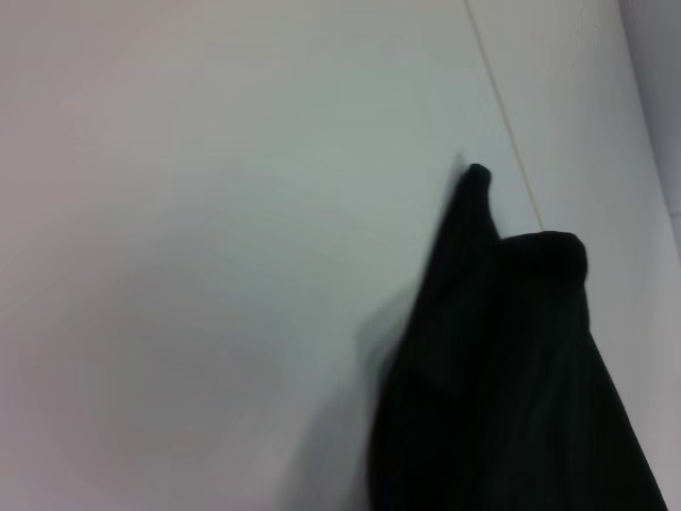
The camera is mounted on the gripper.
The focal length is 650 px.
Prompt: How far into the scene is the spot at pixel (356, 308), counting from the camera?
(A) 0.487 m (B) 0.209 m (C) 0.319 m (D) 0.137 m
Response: B

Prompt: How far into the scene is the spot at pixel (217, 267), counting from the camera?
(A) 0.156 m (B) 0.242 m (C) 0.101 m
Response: A

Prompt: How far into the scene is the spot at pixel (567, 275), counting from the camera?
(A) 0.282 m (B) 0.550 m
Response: A

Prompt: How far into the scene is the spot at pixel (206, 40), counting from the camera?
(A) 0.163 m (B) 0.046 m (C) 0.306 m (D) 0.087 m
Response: A

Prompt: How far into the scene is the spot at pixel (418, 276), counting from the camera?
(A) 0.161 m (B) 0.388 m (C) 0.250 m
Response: C

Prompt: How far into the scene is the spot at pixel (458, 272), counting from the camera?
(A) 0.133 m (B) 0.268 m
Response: B

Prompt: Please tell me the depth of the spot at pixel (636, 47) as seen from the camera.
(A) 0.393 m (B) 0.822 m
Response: B

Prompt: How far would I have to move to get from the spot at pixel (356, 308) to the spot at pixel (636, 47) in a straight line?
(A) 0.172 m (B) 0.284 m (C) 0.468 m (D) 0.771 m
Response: D

